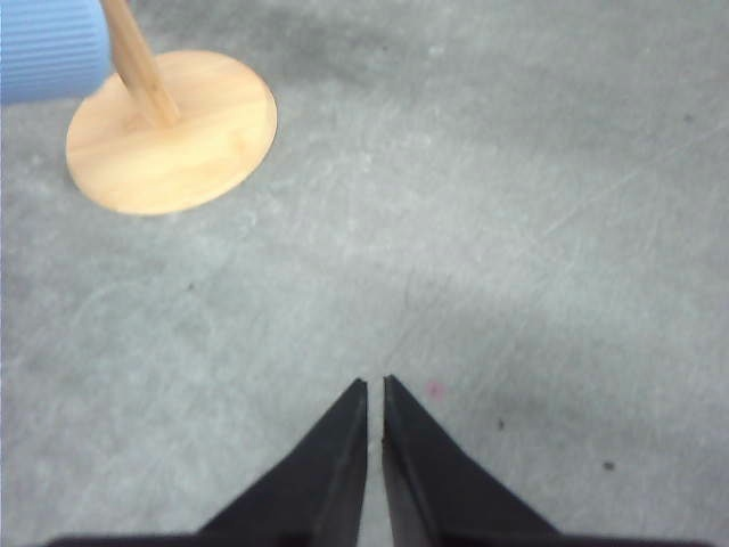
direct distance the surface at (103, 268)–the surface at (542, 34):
36.5 centimeters
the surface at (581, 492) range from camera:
24.5 centimeters
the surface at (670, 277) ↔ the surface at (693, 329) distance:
3.3 centimeters
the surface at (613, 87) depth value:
37.5 centimeters
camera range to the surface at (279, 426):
27.0 centimeters
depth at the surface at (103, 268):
32.6 centimeters
